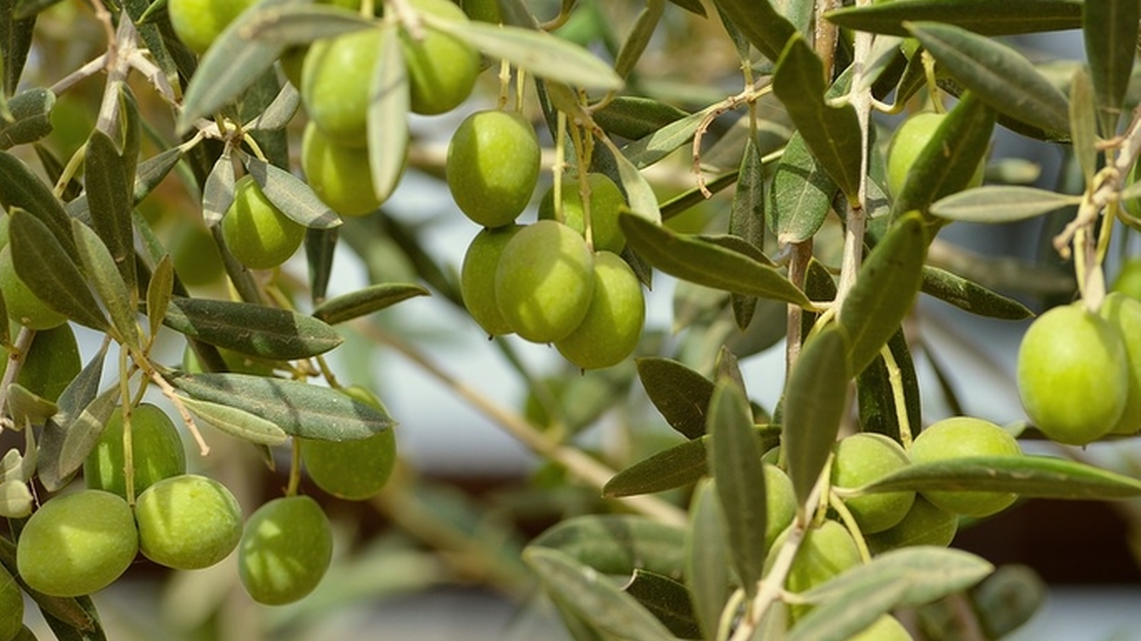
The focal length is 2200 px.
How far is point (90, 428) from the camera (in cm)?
44.4
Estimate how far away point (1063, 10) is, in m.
0.443
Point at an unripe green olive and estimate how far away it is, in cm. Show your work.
Location: (1073, 375)
Opposite edges: (1065, 305), (1080, 443)
Apparent span = √((1080 − 1065)² + (443 − 305)²) = 139 px
Actual span ≈ 2.5 cm
Depth = focal length × actual span / apparent span = 2200 × 2.5 / 139 = 39.6 cm
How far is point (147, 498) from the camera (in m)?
0.439
